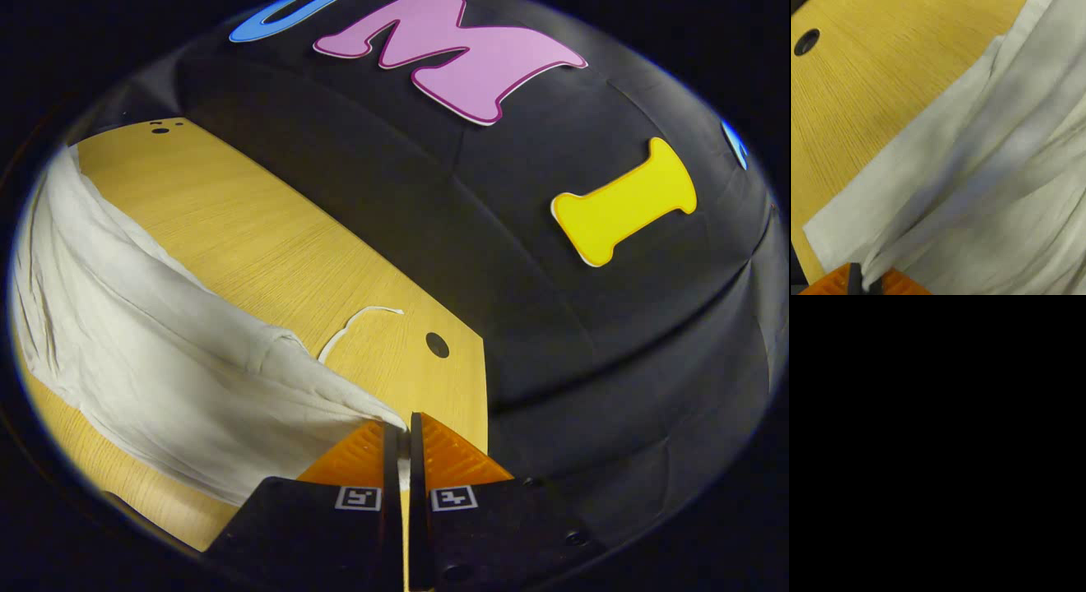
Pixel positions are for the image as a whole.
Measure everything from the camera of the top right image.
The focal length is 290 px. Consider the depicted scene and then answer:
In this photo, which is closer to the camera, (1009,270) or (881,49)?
(1009,270)

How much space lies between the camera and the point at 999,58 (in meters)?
0.225

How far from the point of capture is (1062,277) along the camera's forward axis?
0.149 meters

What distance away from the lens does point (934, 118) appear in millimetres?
233

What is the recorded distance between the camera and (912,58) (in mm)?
269

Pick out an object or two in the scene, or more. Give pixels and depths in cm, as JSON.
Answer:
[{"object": "wooden table", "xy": [884, 36], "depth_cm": 30.0}]

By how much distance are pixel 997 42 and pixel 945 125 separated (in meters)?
0.098

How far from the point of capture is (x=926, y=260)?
18.4 centimetres

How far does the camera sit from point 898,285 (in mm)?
117

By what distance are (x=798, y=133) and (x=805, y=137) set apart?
1.8 centimetres

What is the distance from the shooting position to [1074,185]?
0.169 meters

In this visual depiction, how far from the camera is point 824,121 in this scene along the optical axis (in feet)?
0.928

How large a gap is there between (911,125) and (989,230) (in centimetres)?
11.6

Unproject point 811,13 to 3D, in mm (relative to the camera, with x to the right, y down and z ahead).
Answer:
(-205, -268, 409)

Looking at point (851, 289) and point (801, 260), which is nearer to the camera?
point (851, 289)

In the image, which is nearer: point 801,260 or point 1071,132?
point 1071,132

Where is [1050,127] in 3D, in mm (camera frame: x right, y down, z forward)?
(72, -14, 174)

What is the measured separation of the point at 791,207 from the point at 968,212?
0.185 meters
